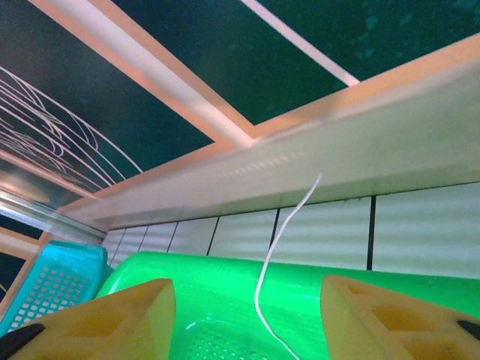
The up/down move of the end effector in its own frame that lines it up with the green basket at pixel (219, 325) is 0.172 meters down.
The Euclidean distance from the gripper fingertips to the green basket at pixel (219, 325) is 0.212 meters.
